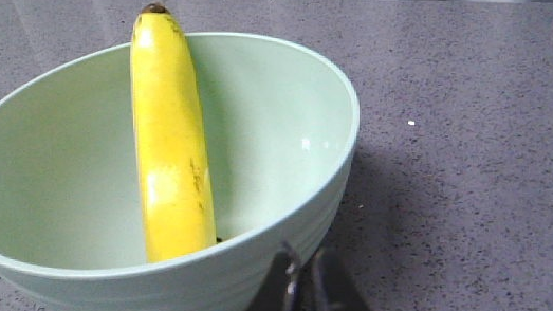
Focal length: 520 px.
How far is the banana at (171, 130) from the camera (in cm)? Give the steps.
True size ≈ 3.8 cm
Edges: (136, 134), (203, 127)
Size in the image = √((203 − 136)² + (134 − 127)²) = 67 px
Distance = focal length × true size ÷ size in the image = 520 × 3.8 ÷ 67 = 29.5 cm
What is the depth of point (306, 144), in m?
0.316
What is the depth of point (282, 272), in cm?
10.0
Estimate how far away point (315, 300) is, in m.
0.091
